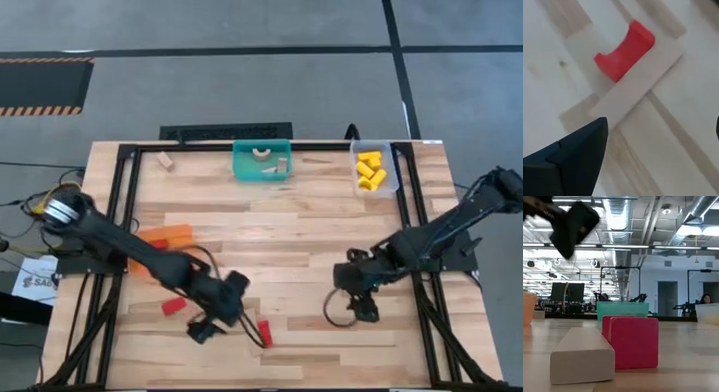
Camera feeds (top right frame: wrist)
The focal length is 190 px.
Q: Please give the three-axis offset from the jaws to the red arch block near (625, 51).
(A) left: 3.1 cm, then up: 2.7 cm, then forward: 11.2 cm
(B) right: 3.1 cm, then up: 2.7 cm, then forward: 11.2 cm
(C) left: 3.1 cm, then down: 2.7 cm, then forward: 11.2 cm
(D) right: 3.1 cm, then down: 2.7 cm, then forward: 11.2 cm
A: A
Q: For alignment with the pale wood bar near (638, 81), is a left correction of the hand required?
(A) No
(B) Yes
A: B
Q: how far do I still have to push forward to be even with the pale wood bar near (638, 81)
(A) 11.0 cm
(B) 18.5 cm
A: A
